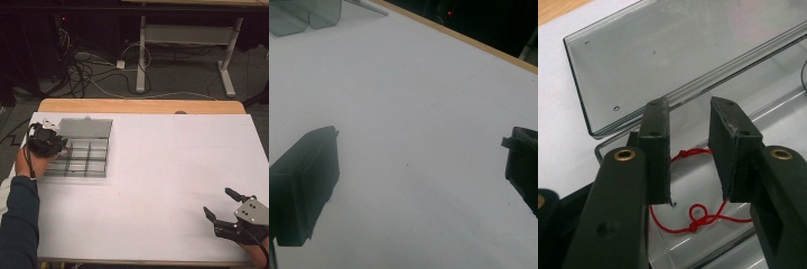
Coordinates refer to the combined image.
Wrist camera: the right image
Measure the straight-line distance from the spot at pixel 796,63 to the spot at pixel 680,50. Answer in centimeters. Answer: about 7.7 centimeters
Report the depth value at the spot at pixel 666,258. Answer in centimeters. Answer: about 12.1 centimeters
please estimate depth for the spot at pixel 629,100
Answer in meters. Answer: about 0.163 meters
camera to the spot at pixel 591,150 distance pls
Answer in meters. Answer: about 0.154 meters
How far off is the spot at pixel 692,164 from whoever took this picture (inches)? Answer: about 5.4 inches
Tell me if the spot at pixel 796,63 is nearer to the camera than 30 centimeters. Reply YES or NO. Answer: YES
